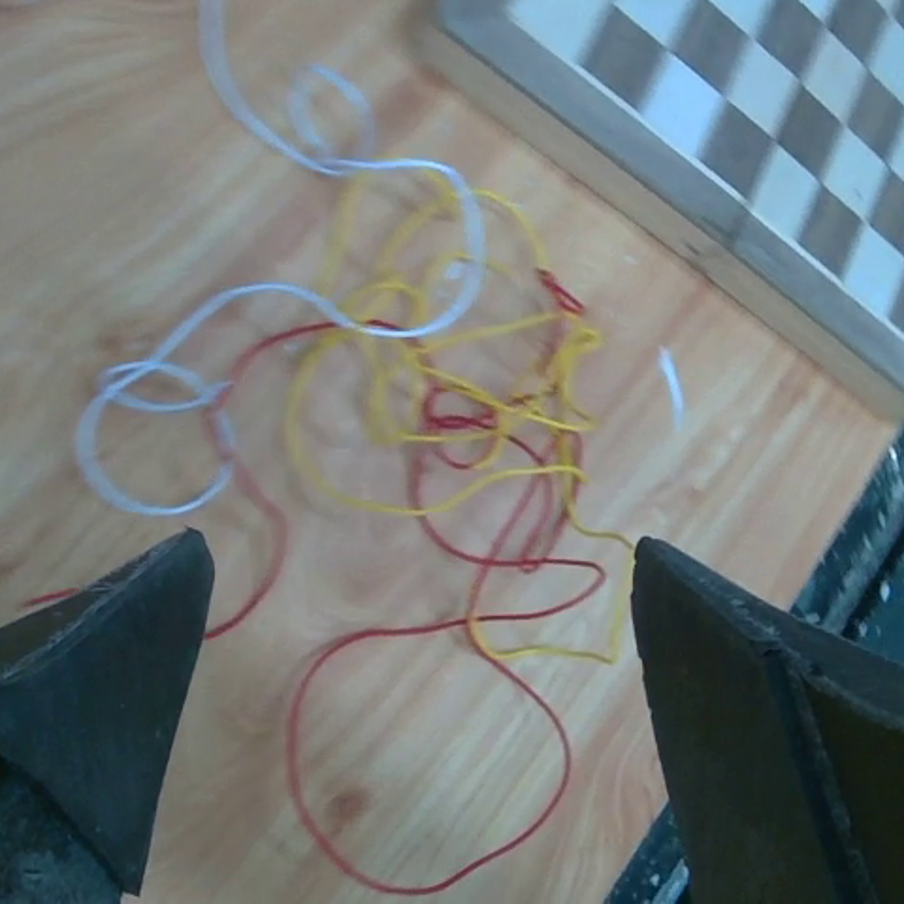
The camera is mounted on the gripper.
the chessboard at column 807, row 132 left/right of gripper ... right
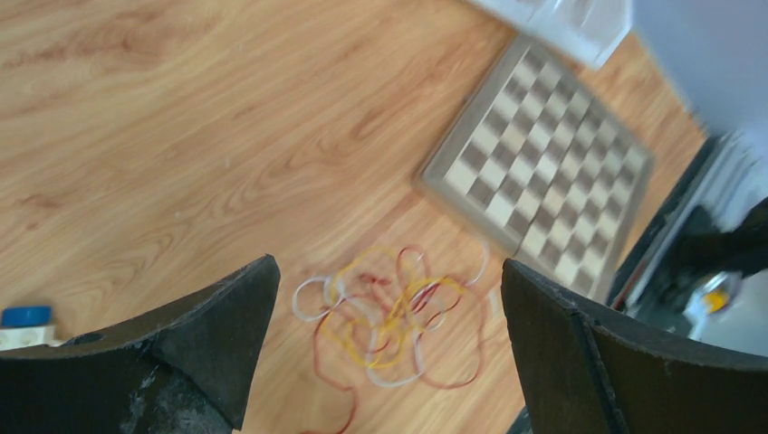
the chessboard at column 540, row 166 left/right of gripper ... right
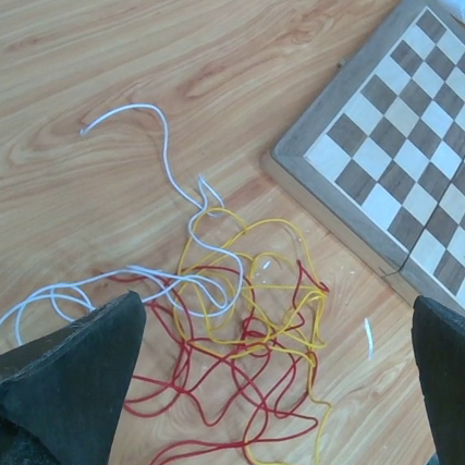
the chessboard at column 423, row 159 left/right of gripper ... right
